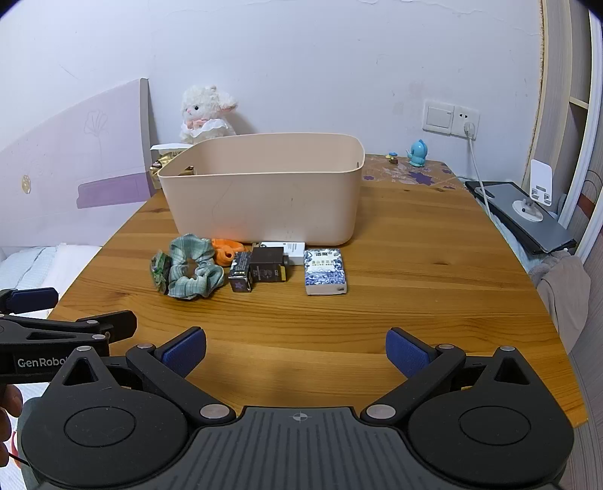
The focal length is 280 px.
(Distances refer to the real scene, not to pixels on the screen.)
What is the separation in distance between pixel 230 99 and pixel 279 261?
499mm

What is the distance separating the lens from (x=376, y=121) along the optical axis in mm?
669

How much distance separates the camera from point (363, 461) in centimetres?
4.2

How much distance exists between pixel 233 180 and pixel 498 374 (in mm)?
327

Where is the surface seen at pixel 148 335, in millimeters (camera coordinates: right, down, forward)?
(-177, 81, 287)

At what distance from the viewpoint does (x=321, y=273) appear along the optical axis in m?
0.326

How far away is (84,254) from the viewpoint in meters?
0.841

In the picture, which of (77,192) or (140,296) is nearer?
(140,296)

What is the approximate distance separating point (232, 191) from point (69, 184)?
88.8 centimetres

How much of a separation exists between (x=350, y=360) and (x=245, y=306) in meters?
0.134

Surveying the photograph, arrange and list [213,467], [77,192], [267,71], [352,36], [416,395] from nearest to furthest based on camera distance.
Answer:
[213,467], [416,395], [352,36], [267,71], [77,192]

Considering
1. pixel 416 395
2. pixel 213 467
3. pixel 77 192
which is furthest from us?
pixel 77 192

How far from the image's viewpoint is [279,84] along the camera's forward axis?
0.630m

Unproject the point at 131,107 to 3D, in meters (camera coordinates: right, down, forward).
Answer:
(-0.493, -0.458, 0.617)

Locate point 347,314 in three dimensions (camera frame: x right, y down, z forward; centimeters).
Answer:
(5.1, 5.4, 30.6)

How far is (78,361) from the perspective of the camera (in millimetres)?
67

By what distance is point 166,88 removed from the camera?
634mm

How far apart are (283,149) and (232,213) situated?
0.663 feet

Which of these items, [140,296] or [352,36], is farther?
[352,36]

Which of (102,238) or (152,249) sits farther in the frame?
(102,238)

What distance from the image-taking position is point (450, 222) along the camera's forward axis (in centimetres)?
45.0

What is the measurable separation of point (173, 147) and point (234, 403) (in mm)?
551

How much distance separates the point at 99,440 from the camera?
38mm
